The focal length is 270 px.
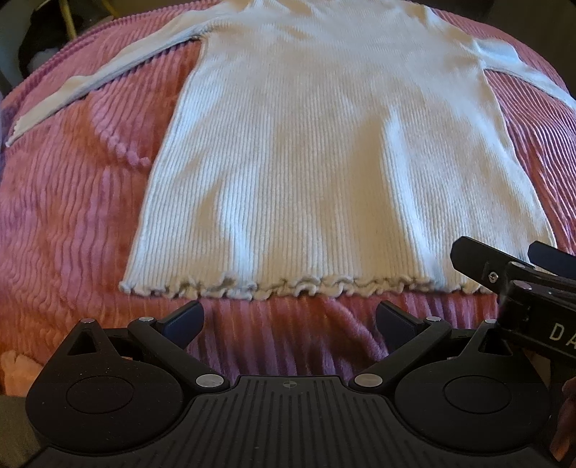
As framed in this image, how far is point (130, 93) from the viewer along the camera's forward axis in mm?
269

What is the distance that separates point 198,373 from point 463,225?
0.241 m

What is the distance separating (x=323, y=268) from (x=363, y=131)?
0.141 metres

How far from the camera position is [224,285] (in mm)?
188

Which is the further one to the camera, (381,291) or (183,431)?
(381,291)

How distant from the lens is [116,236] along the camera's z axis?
210 mm

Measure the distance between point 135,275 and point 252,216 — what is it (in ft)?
0.347

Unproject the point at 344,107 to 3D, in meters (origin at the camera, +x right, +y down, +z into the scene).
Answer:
(0.058, -0.137, 0.250)

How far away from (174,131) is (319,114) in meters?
0.145

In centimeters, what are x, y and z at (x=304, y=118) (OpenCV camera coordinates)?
(1.6, -12.0, 24.7)

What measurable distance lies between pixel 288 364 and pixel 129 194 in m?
0.205

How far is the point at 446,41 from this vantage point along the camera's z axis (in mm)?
303

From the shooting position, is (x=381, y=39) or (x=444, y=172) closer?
(x=444, y=172)

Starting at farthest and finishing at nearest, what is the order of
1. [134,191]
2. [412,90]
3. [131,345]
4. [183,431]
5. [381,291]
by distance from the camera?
[412,90], [134,191], [381,291], [131,345], [183,431]

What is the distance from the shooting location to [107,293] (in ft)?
0.621

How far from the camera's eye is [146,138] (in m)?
0.243

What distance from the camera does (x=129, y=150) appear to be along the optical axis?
0.235 meters

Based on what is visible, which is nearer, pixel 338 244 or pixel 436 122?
pixel 338 244

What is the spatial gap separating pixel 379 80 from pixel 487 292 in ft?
0.834

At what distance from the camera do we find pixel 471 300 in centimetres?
18.9

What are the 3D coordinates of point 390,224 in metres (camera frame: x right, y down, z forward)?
(0.081, -0.013, 0.203)

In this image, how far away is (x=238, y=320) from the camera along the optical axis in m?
0.184

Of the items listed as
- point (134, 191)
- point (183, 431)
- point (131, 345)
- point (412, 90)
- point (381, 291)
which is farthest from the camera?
point (412, 90)
